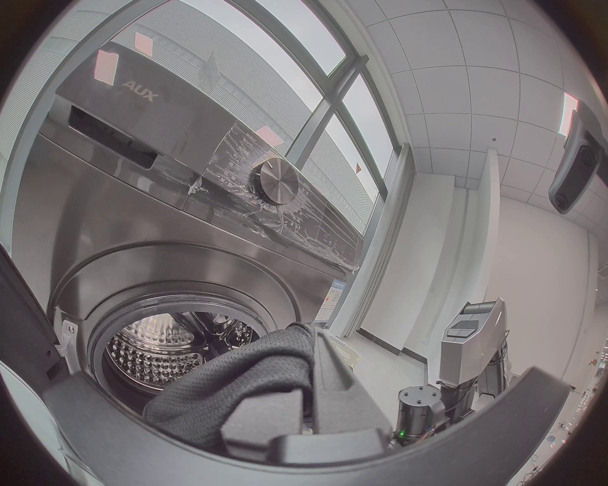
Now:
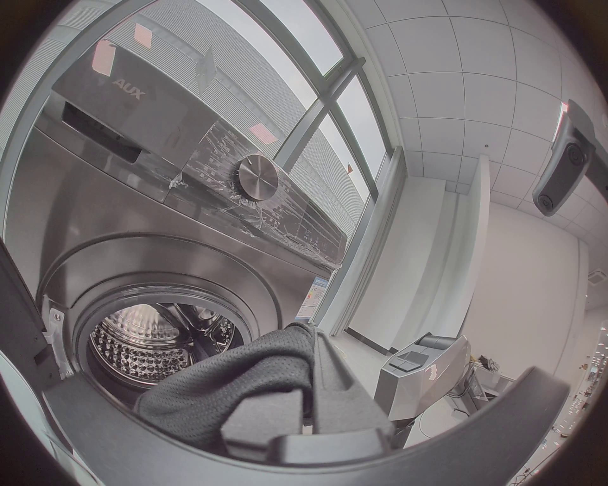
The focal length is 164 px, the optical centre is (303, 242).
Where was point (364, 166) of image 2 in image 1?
[373, 165]
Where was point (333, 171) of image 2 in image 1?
[340, 171]
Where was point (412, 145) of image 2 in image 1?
[420, 142]
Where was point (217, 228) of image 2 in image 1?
[238, 234]
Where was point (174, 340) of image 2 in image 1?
[189, 344]
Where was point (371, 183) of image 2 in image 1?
[380, 181]
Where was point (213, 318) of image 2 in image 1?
[228, 322]
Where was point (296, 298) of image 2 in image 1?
[315, 301]
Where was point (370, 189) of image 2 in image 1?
[379, 188]
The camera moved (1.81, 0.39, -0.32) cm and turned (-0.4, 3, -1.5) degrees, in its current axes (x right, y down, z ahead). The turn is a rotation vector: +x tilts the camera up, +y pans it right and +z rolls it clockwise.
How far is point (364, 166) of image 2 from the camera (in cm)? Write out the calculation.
Match in image 1: (373, 165)
Lens distortion: too large to triangulate
Depth: about 171.8 cm
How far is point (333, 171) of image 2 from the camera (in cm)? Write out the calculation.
Match in image 1: (340, 171)
Lens distortion: small
Without the rotation = (340, 171) rotated by (0.4, -3, 1.5) degrees = (333, 171)
Parallax in x = 333 - 333 = 0 px, too small to triangulate
Depth: about 145.0 cm
